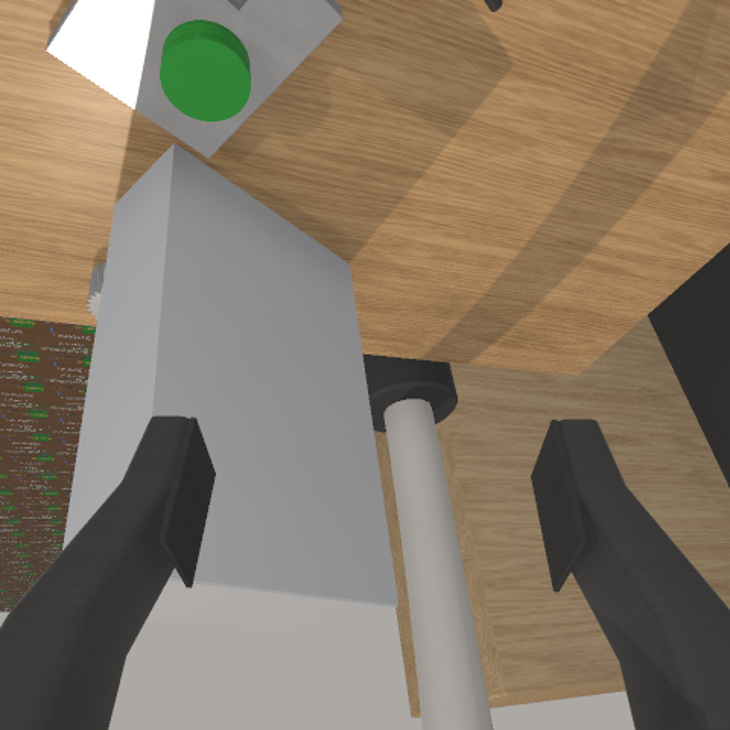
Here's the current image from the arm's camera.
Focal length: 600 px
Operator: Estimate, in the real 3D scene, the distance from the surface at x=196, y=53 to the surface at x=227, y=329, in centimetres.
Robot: 11.2 cm
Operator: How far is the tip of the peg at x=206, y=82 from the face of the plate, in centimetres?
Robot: 1.4 cm
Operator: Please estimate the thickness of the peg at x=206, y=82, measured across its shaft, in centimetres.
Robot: 3.7 cm
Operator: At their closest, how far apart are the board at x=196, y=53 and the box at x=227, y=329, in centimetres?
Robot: 0.9 cm
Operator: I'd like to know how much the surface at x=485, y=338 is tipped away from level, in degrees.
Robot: 0 deg
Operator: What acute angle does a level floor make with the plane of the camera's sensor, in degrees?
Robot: 57 deg
